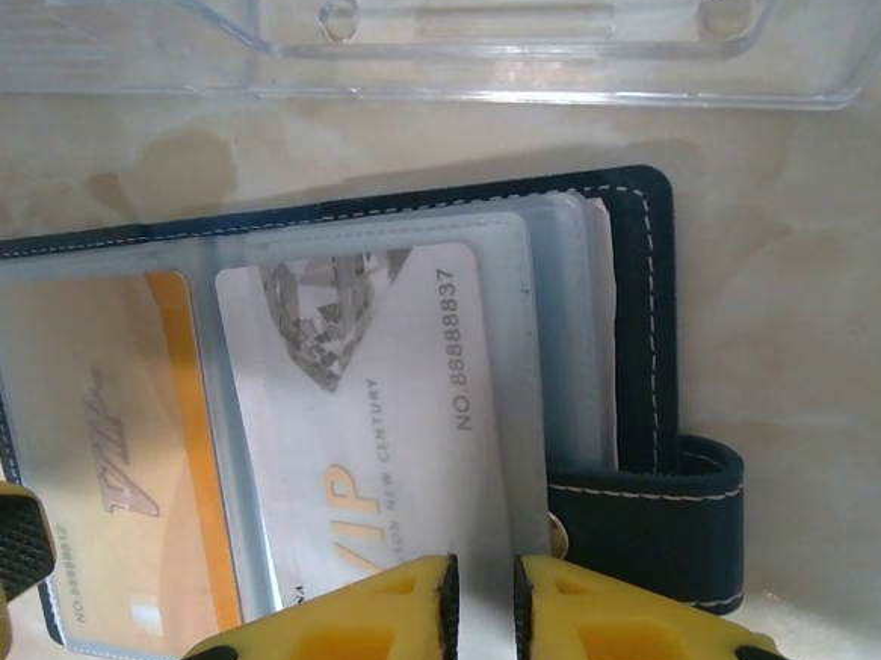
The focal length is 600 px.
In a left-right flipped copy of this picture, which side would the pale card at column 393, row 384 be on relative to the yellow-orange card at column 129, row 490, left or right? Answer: left
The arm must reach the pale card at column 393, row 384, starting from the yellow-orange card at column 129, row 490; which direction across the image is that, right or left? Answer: right
